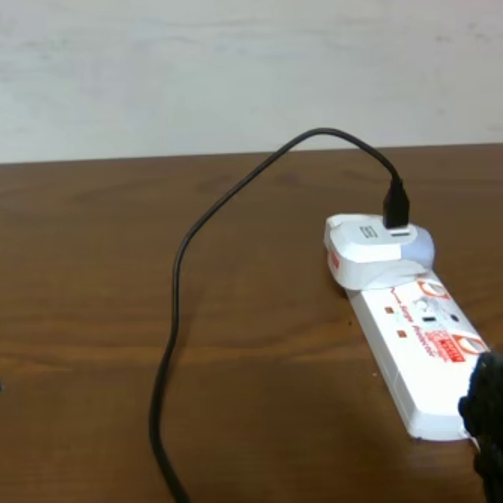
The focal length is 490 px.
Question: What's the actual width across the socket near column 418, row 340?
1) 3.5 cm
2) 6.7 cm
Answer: 2

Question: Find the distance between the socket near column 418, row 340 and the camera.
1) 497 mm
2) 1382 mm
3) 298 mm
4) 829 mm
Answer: 3

